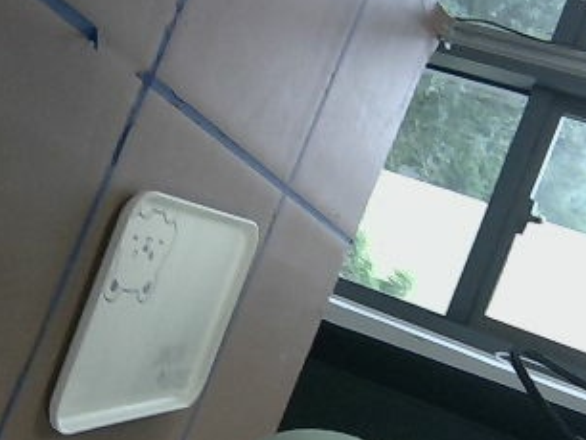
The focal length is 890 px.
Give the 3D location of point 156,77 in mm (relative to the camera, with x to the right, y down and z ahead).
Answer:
(-109, -113, 708)

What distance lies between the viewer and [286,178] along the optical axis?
106.8cm

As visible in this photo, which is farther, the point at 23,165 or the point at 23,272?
the point at 23,272

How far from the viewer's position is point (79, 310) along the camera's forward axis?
721 mm

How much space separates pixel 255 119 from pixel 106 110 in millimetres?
282

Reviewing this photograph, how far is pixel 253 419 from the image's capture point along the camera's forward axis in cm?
128.4

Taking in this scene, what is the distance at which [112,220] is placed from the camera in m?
0.722

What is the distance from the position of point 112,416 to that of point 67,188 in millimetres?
275

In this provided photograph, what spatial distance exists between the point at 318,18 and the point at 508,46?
0.526 metres

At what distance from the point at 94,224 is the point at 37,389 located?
0.458 feet

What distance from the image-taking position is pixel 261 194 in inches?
39.82

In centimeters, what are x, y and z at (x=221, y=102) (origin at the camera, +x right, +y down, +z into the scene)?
(-6.7, -11.0, 83.5)

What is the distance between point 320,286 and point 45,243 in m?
0.768

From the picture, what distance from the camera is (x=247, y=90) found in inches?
34.69

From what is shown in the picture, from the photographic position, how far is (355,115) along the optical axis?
4.059ft

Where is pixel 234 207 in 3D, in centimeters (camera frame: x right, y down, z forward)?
(-6.3, -1.3, 95.2)

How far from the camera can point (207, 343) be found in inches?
39.44

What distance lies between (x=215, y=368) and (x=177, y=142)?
1.243ft

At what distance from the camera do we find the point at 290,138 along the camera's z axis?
40.66 inches
